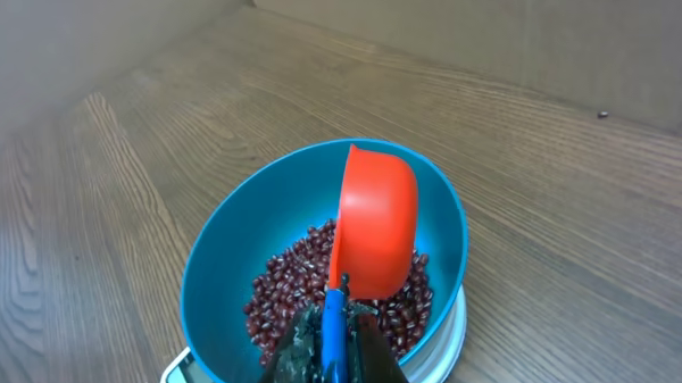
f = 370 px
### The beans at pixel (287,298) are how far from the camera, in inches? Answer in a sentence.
It's roughly 9.7 inches from the lens.

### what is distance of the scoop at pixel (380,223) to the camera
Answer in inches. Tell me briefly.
Somewhere near 5.4 inches.

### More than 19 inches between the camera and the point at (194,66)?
yes

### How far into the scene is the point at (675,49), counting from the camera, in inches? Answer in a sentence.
It's roughly 10.6 inches from the lens.

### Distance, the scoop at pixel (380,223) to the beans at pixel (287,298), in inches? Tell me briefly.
5.2 inches or so.

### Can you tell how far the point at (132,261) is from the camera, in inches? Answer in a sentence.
The point at (132,261) sits about 15.8 inches away.

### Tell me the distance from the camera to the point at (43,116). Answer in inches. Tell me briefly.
Close to 30.6 inches.

